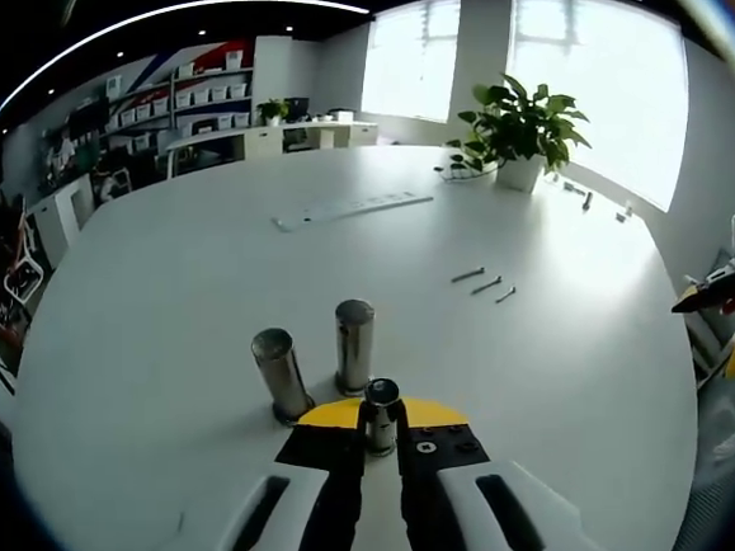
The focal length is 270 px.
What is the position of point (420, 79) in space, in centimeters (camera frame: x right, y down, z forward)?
(65.0, -249.5, 269.8)

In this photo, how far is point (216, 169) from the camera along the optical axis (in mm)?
673

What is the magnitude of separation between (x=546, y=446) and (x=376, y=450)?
4.62 inches

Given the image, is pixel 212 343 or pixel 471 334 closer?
pixel 212 343

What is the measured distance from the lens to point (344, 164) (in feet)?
2.303

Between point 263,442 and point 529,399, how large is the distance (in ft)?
0.606

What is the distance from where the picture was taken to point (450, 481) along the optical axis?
5.0 centimetres

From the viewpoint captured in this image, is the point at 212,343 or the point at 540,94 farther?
the point at 540,94

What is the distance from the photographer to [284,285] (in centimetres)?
25.1

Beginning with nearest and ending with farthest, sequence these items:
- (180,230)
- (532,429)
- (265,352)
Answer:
(265,352) → (532,429) → (180,230)

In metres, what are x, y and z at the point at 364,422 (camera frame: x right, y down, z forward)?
(-0.001, 0.060, 0.099)

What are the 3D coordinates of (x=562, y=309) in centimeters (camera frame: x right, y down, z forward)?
(22.3, 3.7, 24.6)

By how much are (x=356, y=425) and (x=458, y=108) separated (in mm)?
3106

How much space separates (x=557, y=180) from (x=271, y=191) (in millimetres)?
1357

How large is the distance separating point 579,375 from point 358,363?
198 millimetres

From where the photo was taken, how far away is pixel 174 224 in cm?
36.0

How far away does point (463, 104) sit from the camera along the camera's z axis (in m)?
2.301

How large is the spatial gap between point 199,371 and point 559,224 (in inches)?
27.06

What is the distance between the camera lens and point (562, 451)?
0.117 meters

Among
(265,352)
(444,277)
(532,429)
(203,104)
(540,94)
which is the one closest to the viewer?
(265,352)

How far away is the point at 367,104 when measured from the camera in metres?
3.574

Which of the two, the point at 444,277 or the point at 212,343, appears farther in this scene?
the point at 444,277

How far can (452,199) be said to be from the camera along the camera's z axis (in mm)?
512
